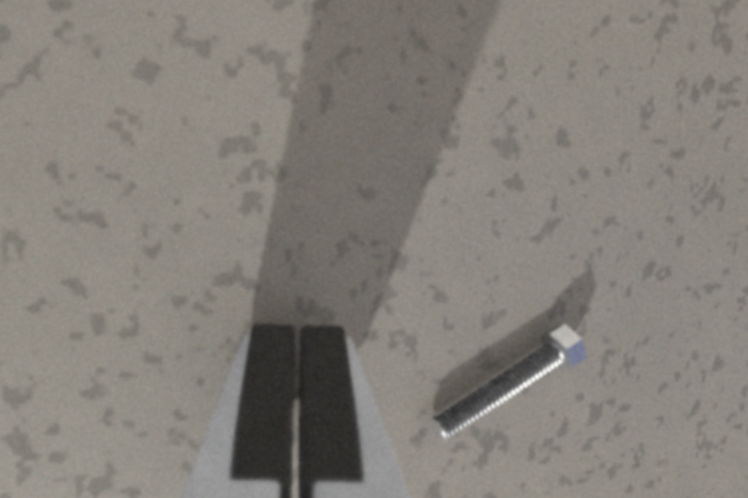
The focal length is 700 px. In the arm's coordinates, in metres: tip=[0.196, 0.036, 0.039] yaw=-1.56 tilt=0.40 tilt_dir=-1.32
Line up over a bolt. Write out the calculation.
Bolt: pixel (512, 379)
Where the gripper would land: (288, 371)
Gap right in the picture ≈ 0.045 m
Gap up in the picture ≈ -0.005 m
Picture right, in the arm's axes = (cos(yaw), sin(yaw)) = (cos(-1.56), sin(-1.56)) = (0.011, -1.000)
Picture up, in the arm's axes = (-sin(yaw), cos(yaw)) = (1.000, 0.011)
Move = gap right · picture right + gap up · picture up = 0.045 · (0.011, -1.000) + (-0.005) · (1.000, 0.011) = (-0.005, -0.045) m
New position = tip + move = (0.196, 0.036) + (-0.005, -0.045) = (0.191, -0.009) m
Distance to move = √((-0.005)² + (-0.045)²) = 0.045 m
Already lined up (within 0.02 m)? 0.045 ≥ 0.02, so no
